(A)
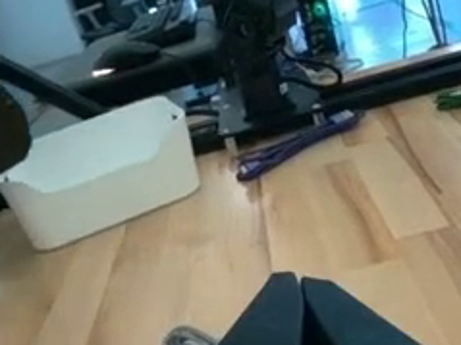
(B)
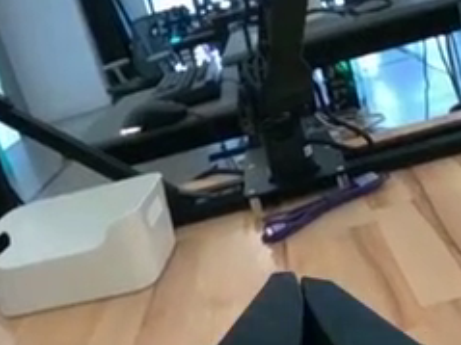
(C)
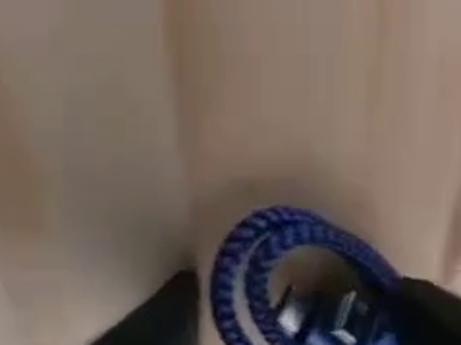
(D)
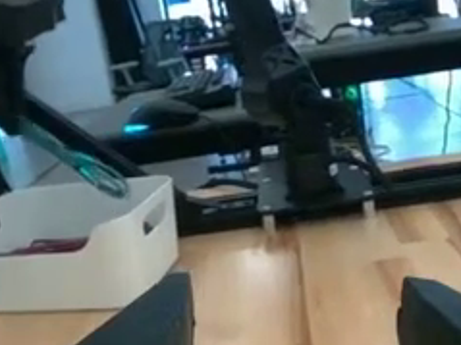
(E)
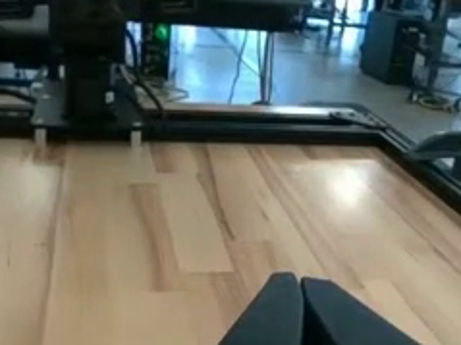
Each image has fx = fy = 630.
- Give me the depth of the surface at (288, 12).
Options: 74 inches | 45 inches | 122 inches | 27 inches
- 45 inches
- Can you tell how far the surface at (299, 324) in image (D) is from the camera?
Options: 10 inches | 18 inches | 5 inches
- 18 inches
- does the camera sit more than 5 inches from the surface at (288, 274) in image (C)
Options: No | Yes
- No
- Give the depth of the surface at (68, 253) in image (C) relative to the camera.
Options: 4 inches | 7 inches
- 4 inches
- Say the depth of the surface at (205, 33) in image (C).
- 3 inches.
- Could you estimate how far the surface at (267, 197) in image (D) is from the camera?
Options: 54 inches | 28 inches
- 28 inches
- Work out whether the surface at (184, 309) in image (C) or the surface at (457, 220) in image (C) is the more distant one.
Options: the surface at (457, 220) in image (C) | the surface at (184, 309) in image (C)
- the surface at (457, 220) in image (C)
